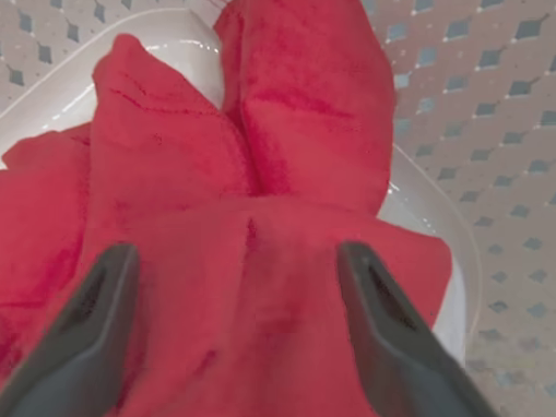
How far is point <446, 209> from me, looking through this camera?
7.8 inches.
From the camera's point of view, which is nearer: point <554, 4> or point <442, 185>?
Point <554, 4>.
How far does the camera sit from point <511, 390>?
6.4 inches.
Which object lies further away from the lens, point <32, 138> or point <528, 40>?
Point <32, 138>.
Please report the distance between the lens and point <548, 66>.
5.6 inches.
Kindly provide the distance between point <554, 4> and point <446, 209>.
3.3 inches.
